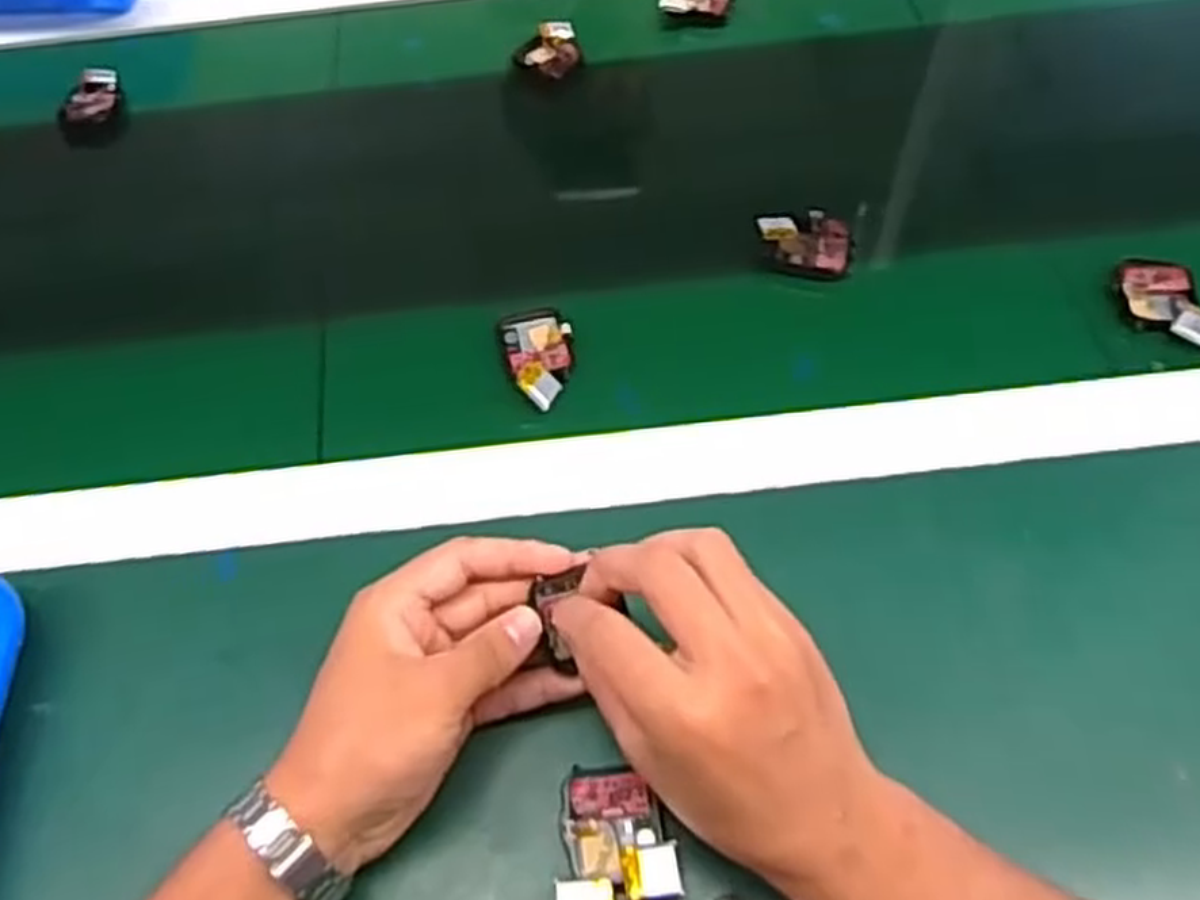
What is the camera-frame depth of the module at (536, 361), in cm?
56.2
